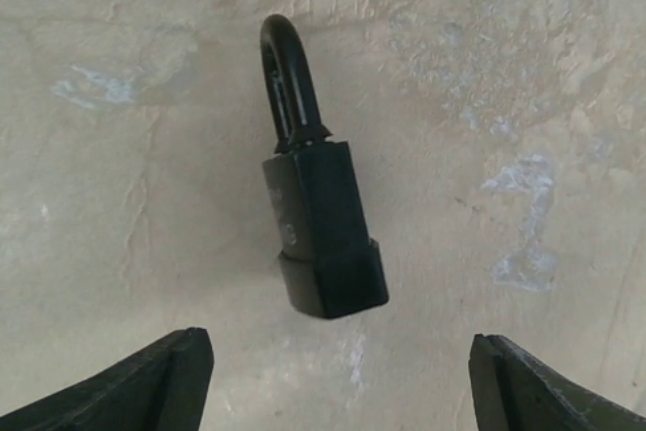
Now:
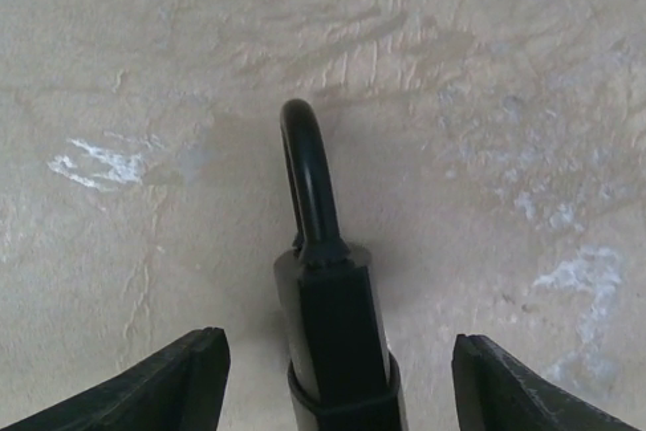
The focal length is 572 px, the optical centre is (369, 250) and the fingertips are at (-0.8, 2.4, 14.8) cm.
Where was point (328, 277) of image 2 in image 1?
[316, 151]
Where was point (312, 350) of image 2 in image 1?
[307, 211]
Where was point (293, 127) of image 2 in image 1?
[276, 32]
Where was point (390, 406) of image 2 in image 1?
[375, 257]
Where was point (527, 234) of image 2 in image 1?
[472, 143]
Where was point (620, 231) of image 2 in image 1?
[549, 139]
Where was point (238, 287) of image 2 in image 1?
[226, 197]
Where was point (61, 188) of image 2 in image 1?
[63, 110]
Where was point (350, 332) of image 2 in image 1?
[337, 194]
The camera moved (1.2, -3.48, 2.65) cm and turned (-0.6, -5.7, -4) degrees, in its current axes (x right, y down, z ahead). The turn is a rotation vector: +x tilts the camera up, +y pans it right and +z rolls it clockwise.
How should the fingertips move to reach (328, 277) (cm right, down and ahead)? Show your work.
In image 1: (316, 151)
Lens distortion: small
With the camera's turn undone = (316, 151) rotated by (0.6, 5.7, 4) degrees = (380, 144)
Shift in y = 144 − 277 = -133 px
Pixels from centre = 144 − 250 = -106 px
Depth = (focal length × move down − pixels from centre × move ahead) / shift = (572 × (-3.48) − (-106) × 2.65) / (-133) = (-1990.56 − (-280.9)) / (-133) = -1709.66 / (-133) = 12.9 cm
Right of the camera = (x − centre x) × depth / focal length = (328 − 369) × 12.9 / 572 = -0.9 cm
Down from the camera = (y − centre y) × depth / focal length = (277 − 250) × 12.9 / 572 = 0.6 cm
Offset = (right, down, depth) − fingertips = (-0.9, 0.6, 12.9) − (-0.8, 2.4, 14.8) = (-0.1, -1.8, -1.9) cm
Between the fingers? no
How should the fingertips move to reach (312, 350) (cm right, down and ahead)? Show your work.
In image 1: (307, 211)
Lens distortion: small
With the camera's turn undone = (307, 211) rotated by (0.6, 5.7, 4) degrees = (367, 203)
Shift in y = 203 − 350 = -147 px
Pixels from centre = 203 − 250 = -47 px
Depth = (focal length × move down − pixels from centre × move ahead) / shift = (572 × (-3.48) − (-47) × 2.65) / (-147) = (-1990.56 − (-124.55)) / (-147) = -1866.01 / (-147) = 12.7 cm
Right of the camera = (x − centre x) × depth / focal length = (312 − 369) × 12.7 / 572 = -1.3 cm
Down from the camera = (y − centre y) × depth / focal length = (350 − 250) × 12.7 / 572 = 2.2 cm
Offset = (right, down, depth) − fingertips = (-1.3, 2.2, 12.7) − (-0.8, 2.4, 14.8) = (-0.5, -0.2, -2.1) cm
Between the fingers? maybe
